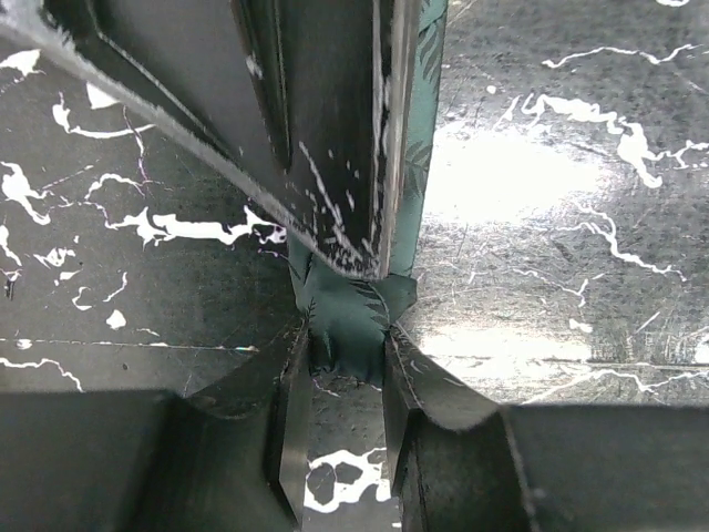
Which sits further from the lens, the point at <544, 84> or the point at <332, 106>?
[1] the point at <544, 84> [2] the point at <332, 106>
[1] the point at <544, 84>
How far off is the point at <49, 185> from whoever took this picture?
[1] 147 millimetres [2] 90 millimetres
[1] 147 millimetres
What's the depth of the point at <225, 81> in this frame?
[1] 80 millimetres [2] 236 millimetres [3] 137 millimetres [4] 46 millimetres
[1] 80 millimetres
